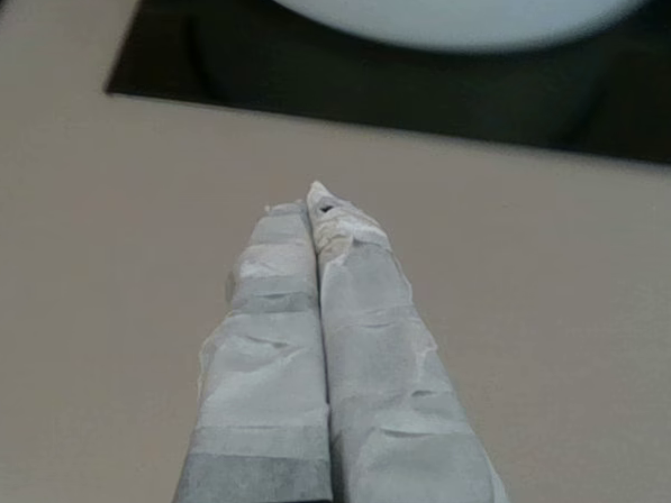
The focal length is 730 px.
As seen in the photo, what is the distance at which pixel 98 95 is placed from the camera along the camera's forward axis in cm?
37.5

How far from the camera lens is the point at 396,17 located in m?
0.384

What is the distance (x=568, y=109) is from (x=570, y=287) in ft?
0.346

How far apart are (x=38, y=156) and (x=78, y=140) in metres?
0.021

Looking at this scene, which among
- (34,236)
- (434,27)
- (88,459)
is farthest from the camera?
(434,27)

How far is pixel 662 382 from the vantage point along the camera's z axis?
31.8cm

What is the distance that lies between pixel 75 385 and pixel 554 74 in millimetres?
291

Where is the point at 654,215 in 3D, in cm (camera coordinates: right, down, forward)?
(15.0, -1.7, 36.1)

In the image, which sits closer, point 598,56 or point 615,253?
point 615,253

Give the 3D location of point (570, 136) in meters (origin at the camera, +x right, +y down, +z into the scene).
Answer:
(0.117, -0.058, 0.381)

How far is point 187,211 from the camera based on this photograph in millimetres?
342

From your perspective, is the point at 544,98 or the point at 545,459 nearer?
the point at 545,459

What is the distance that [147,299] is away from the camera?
0.318 meters

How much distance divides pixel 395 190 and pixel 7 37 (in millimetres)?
235

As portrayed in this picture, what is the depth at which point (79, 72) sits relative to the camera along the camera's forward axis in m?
0.382

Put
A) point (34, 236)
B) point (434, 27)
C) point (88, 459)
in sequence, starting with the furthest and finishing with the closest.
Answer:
point (434, 27)
point (34, 236)
point (88, 459)

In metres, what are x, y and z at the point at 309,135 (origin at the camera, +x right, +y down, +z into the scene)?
(-0.014, -0.059, 0.370)

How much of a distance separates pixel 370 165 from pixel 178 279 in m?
0.111

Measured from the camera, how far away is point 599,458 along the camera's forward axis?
0.982 feet

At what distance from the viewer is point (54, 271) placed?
321mm

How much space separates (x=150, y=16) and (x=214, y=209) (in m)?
0.137

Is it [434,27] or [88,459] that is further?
[434,27]

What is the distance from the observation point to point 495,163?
370 millimetres
